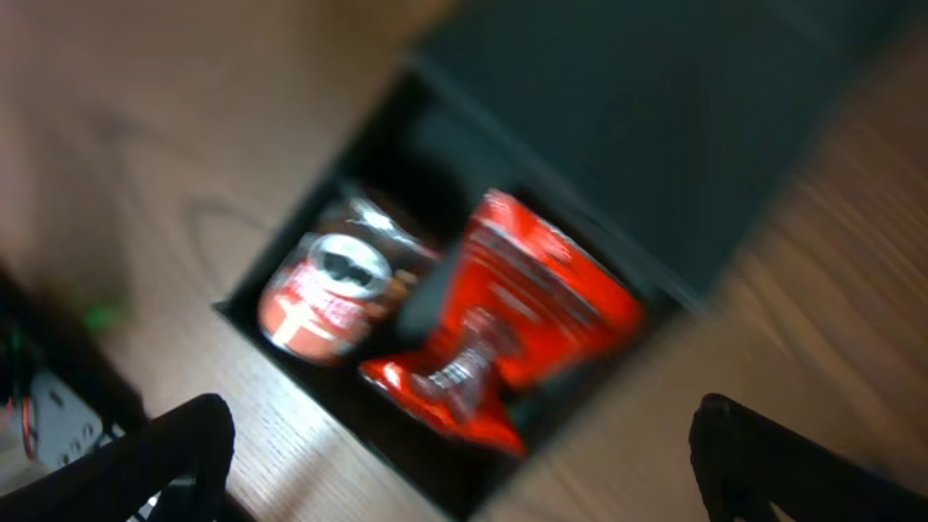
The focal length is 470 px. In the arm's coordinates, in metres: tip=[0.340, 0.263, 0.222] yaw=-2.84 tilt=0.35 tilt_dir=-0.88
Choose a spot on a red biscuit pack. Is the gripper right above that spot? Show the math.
Red biscuit pack: at (540, 311)
Going straight down, the gripper lands at: (505, 281)
Gap right in the image ~ 0.022 m
Gap up in the image ~ -0.017 m
Image right, in the arm's axes = (cos(yaw), sin(yaw)) = (cos(-2.84), sin(-2.84)) = (-0.955, -0.297)
Image up, in the arm's axes = (-sin(yaw), cos(yaw)) = (0.297, -0.955)
Move = gap right * image right + gap up * image up = 0.022 * (-0.955, -0.297) + (-0.017) * (0.297, -0.955) = (-0.026, 0.010) m
Target = tip + move = (0.340, 0.263) + (-0.026, 0.010) = (0.314, 0.273) m
Distance to move = sqrt((-0.026)**2 + 0.010**2) = 0.028 m
Lined up (within 0.02 m)? 0.028 >= 0.02, so no
